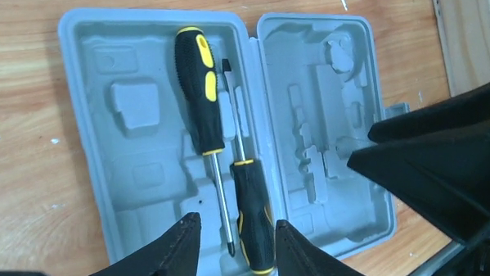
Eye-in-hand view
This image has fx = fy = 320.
The lateral shift required before the jaws line up with the tool case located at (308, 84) is 5.7 centimeters to the right.
Lining my fingers up with the screwdriver located at (255, 223) takes a sideways move of 1.2 centimeters to the right.
The axial distance from the jaws to the tool case is 15.5 centimeters.
Along the tool axis, the screwdriver located at (255, 223) sits beyond the tool tip by 4.3 centimeters.
